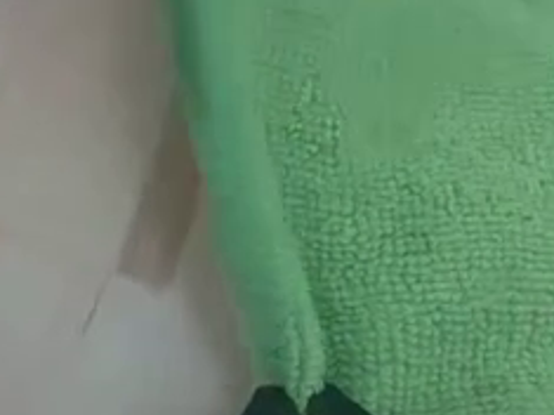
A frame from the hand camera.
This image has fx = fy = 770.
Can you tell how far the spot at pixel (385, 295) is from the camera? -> The camera is 125 mm from the spot at pixel (385, 295).
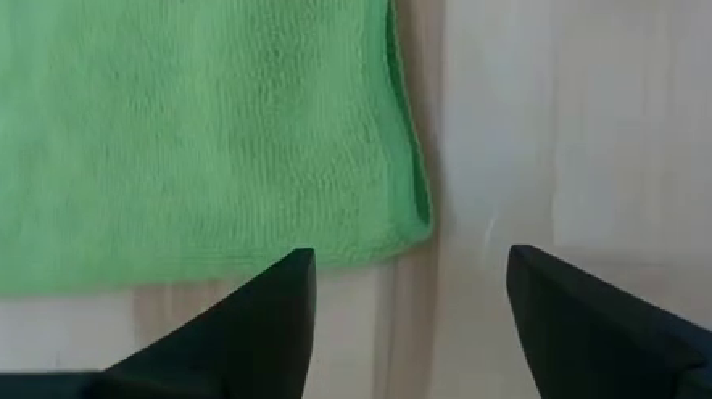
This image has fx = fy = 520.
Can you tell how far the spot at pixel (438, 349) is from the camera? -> The camera is 132 mm from the spot at pixel (438, 349).
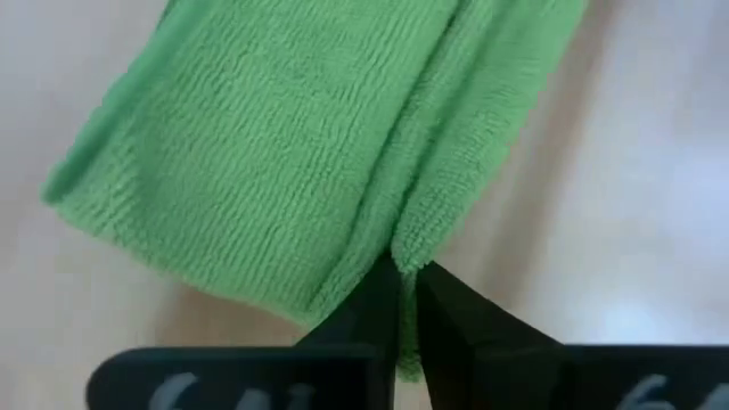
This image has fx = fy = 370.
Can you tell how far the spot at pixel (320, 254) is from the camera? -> The camera is 100 mm from the spot at pixel (320, 254).
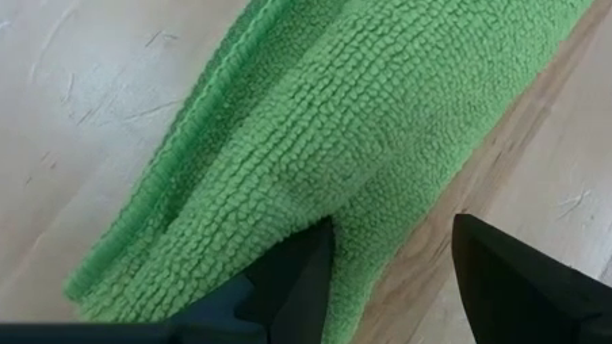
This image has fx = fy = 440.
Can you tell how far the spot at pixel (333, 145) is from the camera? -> The camera is 89 mm from the spot at pixel (333, 145).
